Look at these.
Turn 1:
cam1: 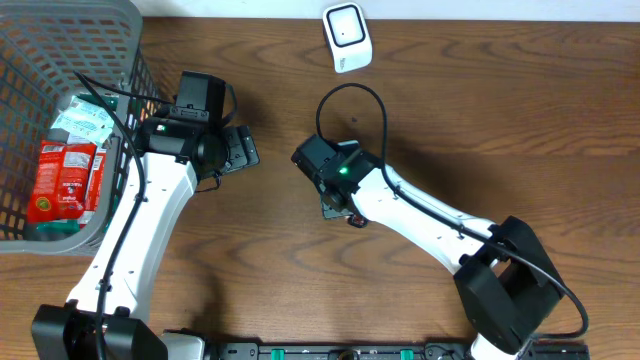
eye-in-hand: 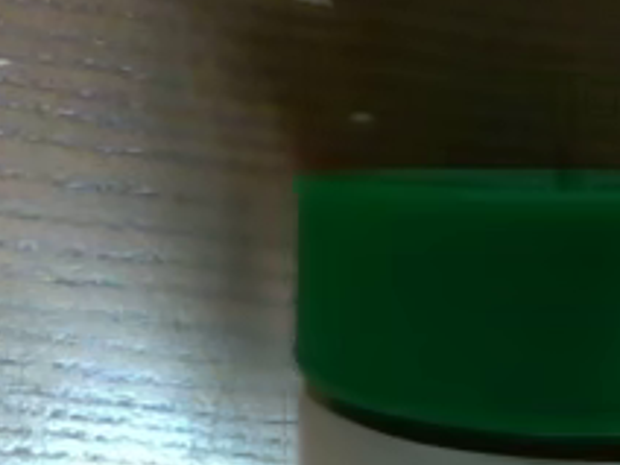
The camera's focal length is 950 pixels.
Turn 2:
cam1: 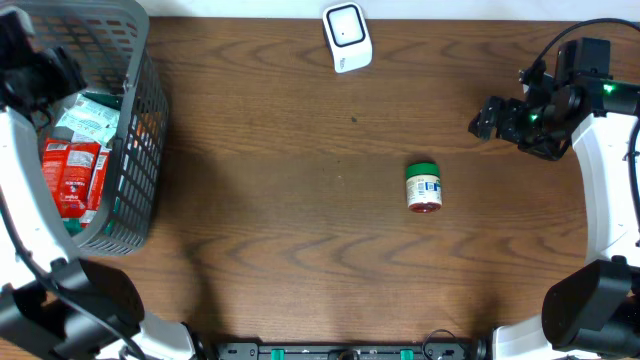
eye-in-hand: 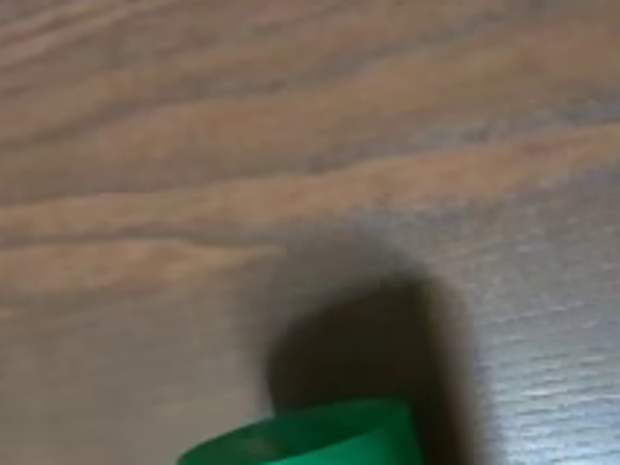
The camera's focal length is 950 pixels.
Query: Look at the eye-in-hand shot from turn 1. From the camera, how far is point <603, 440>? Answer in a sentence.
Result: The depth is 0.084 meters.
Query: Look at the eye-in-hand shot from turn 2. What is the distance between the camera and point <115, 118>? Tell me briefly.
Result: Close to 0.313 meters.
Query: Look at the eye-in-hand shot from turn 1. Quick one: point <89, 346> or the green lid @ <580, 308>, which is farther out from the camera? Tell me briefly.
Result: Point <89, 346>, I'd say.
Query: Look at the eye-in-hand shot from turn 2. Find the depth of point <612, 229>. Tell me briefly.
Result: About 0.250 meters.
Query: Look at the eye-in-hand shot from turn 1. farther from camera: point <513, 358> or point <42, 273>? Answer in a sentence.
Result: Point <42, 273> is deeper.
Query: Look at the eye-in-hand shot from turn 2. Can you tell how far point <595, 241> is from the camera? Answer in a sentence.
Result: It's 0.252 meters away.
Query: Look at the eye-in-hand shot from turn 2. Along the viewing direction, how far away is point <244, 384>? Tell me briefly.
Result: 0.303 meters, roughly.
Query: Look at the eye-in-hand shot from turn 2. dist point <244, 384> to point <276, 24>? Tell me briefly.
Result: Roughly 0.109 meters in a straight line.
